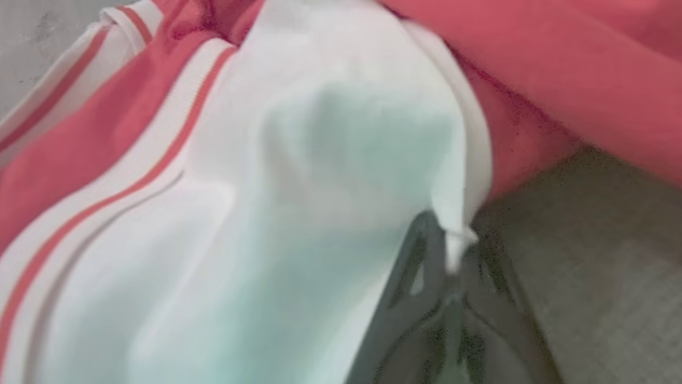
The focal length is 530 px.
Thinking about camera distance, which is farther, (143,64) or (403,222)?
(143,64)

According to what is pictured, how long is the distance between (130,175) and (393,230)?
0.239ft

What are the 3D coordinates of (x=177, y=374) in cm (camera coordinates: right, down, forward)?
(-2.8, 3.2, 9.8)

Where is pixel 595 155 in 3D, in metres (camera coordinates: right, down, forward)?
(0.064, -0.009, 0.124)

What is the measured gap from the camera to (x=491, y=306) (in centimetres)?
7.6

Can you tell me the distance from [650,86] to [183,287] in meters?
0.093

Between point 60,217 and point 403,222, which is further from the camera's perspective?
point 60,217

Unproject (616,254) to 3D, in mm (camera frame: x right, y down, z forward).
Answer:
(60, 14, 106)

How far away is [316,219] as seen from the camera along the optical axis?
9.8cm

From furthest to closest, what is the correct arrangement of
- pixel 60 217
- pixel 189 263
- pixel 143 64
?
1. pixel 143 64
2. pixel 60 217
3. pixel 189 263

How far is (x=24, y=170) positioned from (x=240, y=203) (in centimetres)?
7.2

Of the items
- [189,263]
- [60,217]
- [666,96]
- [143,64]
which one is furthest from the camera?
[143,64]

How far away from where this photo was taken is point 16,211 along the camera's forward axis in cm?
13.4

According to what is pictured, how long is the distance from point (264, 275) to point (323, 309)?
0.039 feet

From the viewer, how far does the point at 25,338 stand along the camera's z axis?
0.106 m

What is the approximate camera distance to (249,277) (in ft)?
0.316

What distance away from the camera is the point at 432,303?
78 millimetres

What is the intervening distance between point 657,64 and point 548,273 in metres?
0.048

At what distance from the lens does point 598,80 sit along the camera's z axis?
8.7cm

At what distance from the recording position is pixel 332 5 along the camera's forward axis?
0.381 ft

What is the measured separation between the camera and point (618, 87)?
8.6cm

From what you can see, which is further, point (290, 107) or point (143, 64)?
point (143, 64)

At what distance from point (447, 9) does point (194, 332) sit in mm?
75
